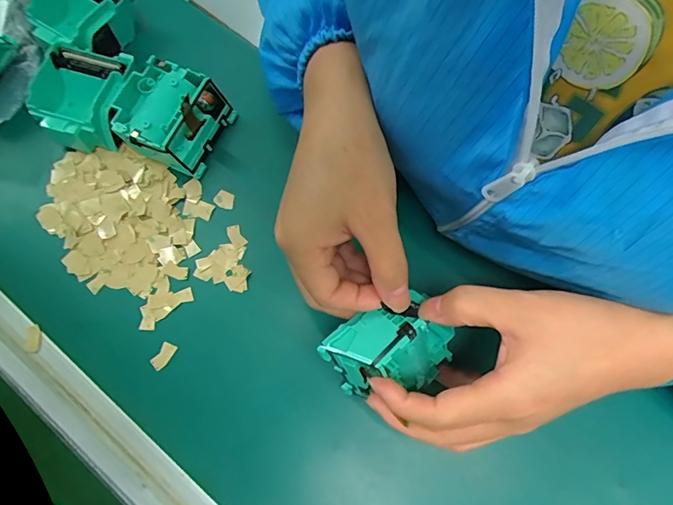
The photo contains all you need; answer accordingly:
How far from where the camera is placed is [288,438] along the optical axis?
33.1cm

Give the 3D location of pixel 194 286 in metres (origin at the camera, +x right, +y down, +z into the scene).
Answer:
(-0.111, 0.026, 0.353)

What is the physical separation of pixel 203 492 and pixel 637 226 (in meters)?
0.307

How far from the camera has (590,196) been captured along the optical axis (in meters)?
0.212

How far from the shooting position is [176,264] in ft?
1.169

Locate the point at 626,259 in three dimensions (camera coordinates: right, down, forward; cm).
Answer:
(14.2, 0.4, 22.0)

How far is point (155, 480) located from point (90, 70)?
12.75 inches

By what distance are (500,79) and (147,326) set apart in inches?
11.48

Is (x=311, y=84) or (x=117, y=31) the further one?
(x=117, y=31)

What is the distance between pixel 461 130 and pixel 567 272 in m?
0.103

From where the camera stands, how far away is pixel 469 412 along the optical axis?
9.40 inches

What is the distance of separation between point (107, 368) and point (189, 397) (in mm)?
65

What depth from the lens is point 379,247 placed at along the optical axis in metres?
0.245

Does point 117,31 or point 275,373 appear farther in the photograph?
point 117,31

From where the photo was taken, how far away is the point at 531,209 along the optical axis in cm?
22.9

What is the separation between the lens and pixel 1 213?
1.232ft

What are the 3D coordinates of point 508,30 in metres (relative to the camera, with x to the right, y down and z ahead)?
(0.073, -0.094, 0.190)

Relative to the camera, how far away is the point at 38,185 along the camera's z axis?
376 millimetres

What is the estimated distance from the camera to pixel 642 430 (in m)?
0.319

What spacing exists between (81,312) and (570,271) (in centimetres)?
34.2

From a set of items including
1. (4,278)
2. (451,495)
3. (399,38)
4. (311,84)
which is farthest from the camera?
(4,278)

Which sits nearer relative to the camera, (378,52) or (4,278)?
(378,52)

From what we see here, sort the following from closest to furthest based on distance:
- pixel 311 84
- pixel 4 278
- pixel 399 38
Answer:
pixel 399 38, pixel 311 84, pixel 4 278
